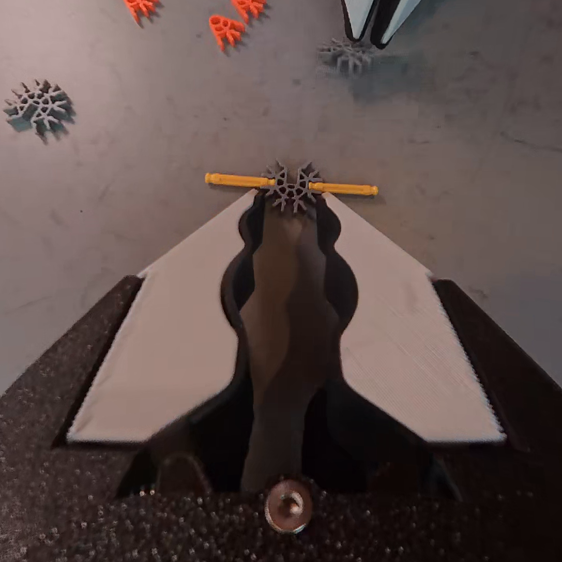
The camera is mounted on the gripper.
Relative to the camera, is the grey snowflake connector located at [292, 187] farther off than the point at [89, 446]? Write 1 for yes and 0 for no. 1
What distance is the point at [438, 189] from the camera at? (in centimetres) 15.5
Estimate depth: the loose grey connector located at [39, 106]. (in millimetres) 155
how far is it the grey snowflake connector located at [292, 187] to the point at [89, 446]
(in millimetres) 109
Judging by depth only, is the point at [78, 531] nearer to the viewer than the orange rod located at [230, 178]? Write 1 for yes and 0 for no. 1
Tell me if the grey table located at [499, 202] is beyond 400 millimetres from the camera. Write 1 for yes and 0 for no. 0
